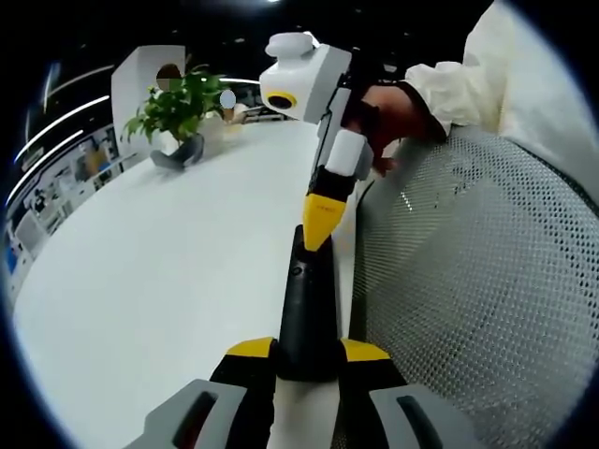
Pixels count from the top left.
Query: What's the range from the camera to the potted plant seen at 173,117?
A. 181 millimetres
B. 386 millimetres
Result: B
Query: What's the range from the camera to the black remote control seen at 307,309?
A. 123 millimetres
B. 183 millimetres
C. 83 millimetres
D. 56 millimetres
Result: A
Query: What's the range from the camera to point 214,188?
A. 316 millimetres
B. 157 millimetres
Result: A
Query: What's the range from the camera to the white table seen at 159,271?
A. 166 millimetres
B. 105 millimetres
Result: A
